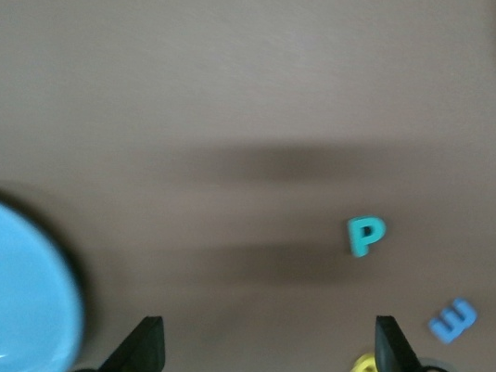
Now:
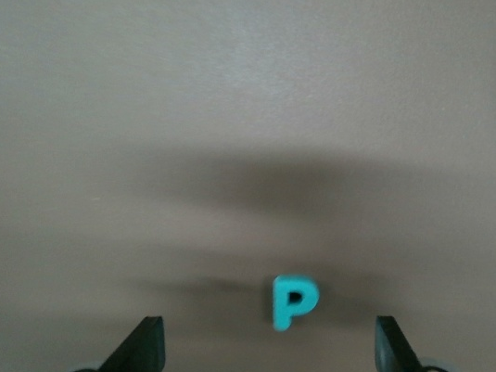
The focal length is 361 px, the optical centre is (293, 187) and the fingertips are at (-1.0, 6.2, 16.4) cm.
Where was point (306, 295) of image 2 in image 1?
[375, 227]
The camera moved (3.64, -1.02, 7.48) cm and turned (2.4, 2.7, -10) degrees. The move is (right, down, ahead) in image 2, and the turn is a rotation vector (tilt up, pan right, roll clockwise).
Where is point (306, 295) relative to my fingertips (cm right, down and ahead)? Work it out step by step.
In image 1: (375, 227)
Lens distortion: small
Without the rotation = (375, 227) rotated by (-2.4, -2.7, 10) degrees = (348, 254)
Disparity in x = 348 - 306 = 42 px
Pixels from centre = 348 - 293 = 55 px
Depth = (focal length * move right - pixels from centre * move ahead) / disparity = (361 * 3.64 - 55 * 7.48) / 42 = (1314.04 - 411.4) / 42 = 902.64 / 42 = 21.5 cm
Right of the camera = (x - centre x) * depth / focal length = (306 - 293) * 21.5 / 361 = 0.8 cm
Down from the camera = (y - centre y) * depth / focal length = (295 - 187) * 21.5 / 361 = 6.4 cm
Offset = (right, down, depth) - fingertips = (0.8, 6.4, 21.5) - (-1.0, 6.2, 16.4) = (1.8, 0.2, 5.1) cm
If I closed now, would that point be between the fingertips? no
